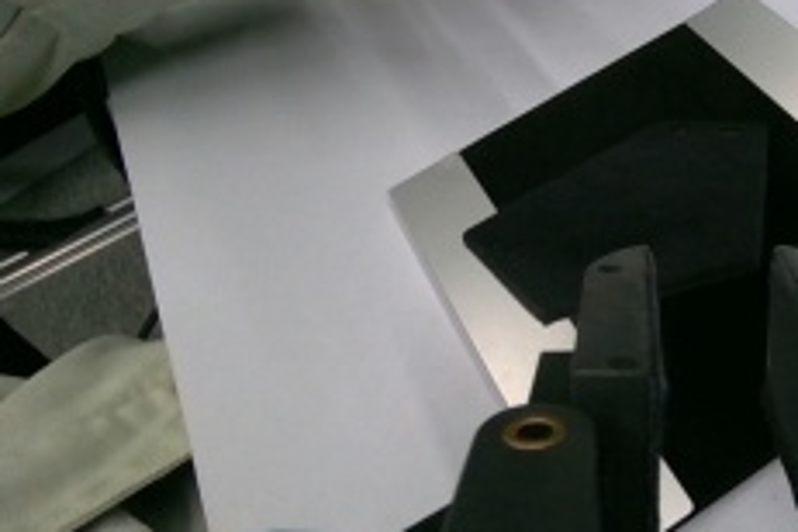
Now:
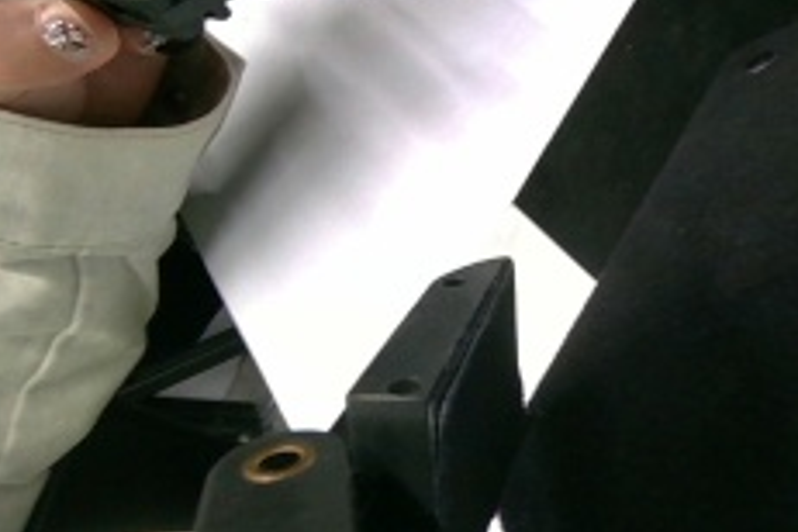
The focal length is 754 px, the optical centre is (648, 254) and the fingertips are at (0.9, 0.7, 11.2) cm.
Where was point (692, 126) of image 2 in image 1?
[616, 148]
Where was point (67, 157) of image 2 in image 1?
out of view
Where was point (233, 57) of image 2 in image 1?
out of view
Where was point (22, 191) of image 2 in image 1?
out of view
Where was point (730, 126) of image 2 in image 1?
[643, 157]
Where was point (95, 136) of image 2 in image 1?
out of view
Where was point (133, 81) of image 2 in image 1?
out of view
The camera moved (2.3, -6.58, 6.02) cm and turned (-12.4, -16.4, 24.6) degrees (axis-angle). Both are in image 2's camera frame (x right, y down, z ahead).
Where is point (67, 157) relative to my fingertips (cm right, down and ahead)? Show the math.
In image 1: out of view, so can't triangulate
Depth by eye ≈ 24.2 cm
Right of the camera ≈ -18.9 cm
Down from the camera ≈ -3.2 cm
Offset = (right, down, depth) - fingertips = (-18.9, -3.2, 24.2) - (0.9, 0.7, 11.2) = (-19.8, -3.9, 13.0) cm
Between the fingers? no
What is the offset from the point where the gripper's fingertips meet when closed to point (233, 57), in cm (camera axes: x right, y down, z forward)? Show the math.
In image 1: out of view, so can't triangulate
Depth by eye ≈ 28.5 cm
Right of the camera ≈ -15.9 cm
Down from the camera ≈ -7.5 cm
Offset = (right, down, depth) - fingertips = (-15.9, -7.5, 28.5) - (0.9, 0.7, 11.2) = (-16.8, -8.2, 17.3) cm
Between the fingers? no
